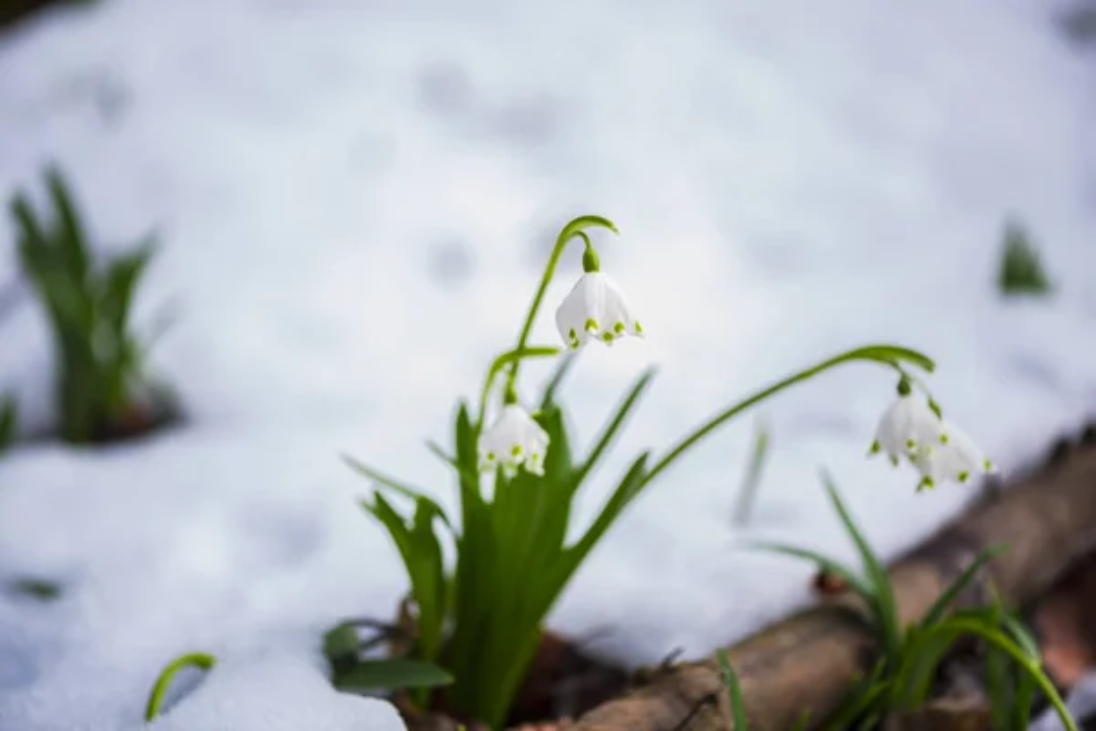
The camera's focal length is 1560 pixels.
- Given the green stem seen at 797,379 and the clump of leaves seen at 84,317, return the one farther from the camera.
- the clump of leaves
- What's the biggest dimension of the clump of leaves seen at 84,317?
- 0.120 m
